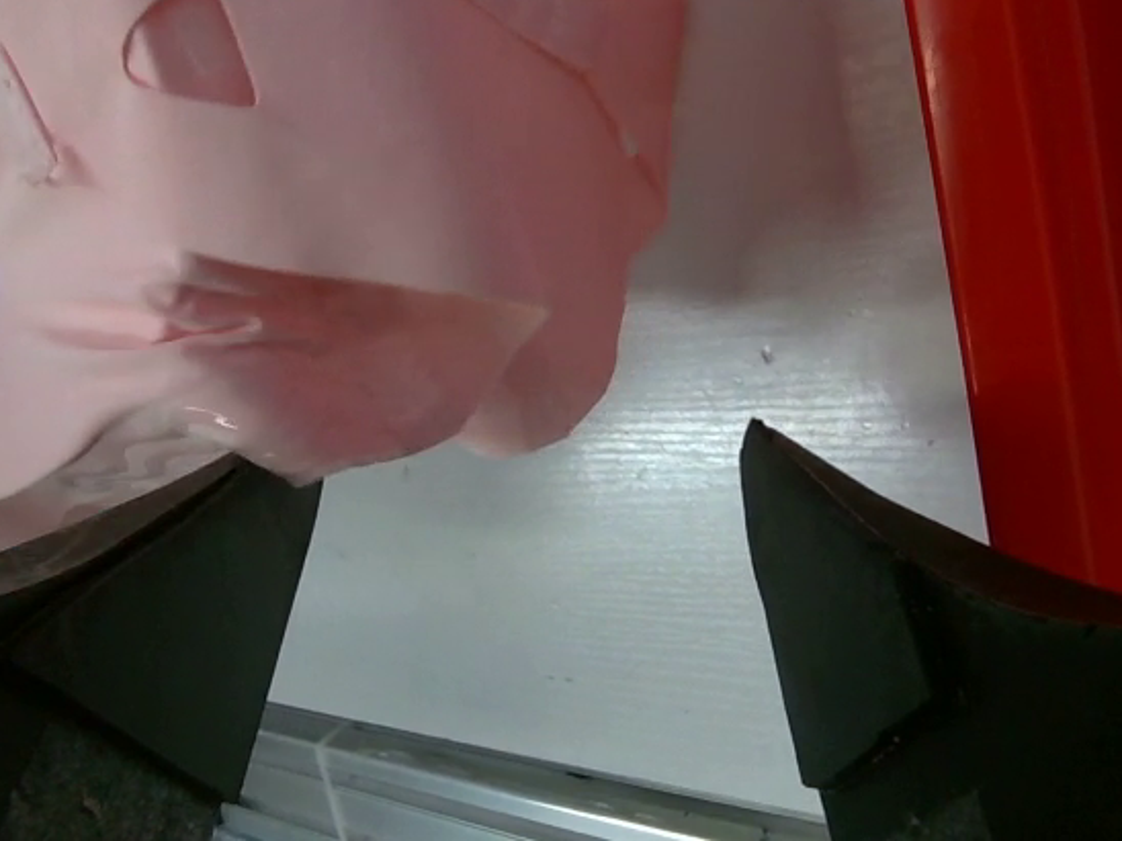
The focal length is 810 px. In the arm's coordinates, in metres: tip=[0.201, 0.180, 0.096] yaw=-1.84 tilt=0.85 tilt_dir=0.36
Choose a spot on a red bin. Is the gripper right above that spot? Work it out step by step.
Red bin: pixel (1053, 168)
Spot straight below the gripper: (724, 352)
Gap right in the image ~ 0.077 m
Gap up in the image ~ 0.050 m
Image right, in the arm's axes = (cos(yaw), sin(yaw)) = (cos(-1.84), sin(-1.84)) = (-0.266, -0.964)
Image up, in the arm's axes = (-sin(yaw), cos(yaw)) = (0.964, -0.266)
Move = gap right * image right + gap up * image up = 0.077 * (-0.266, -0.964) + 0.050 * (0.964, -0.266) = (0.028, -0.088) m
New position = tip + move = (0.201, 0.180) + (0.028, -0.088) = (0.229, 0.092) m
Length of the move = sqrt(0.028**2 + (-0.088)**2) = 0.092 m
Lined up (within 0.02 m)? 0.092 >= 0.02, so no
